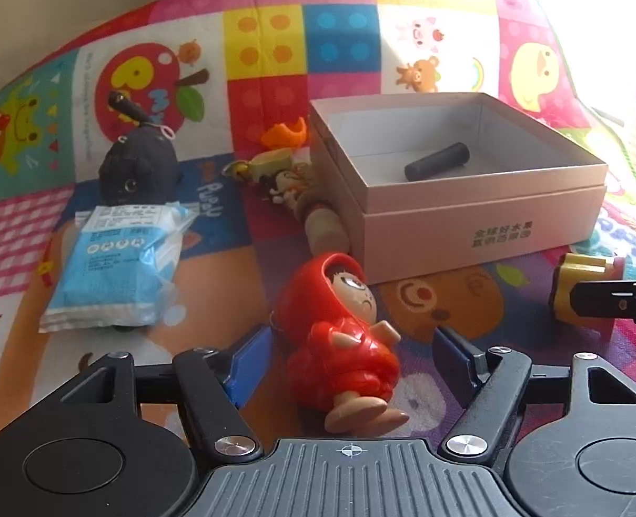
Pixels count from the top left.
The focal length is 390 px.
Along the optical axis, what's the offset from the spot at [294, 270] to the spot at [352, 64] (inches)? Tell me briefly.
Looks like 7.6 inches.

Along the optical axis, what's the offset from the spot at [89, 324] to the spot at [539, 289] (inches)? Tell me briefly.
Looks like 1.2 inches.

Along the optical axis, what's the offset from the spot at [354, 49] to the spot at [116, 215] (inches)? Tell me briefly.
Looks like -8.0 inches.

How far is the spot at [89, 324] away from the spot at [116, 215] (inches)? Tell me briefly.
Around 3.2 inches, point to point.

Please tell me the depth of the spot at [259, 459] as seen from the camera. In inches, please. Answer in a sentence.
I'd say 2.4 inches.

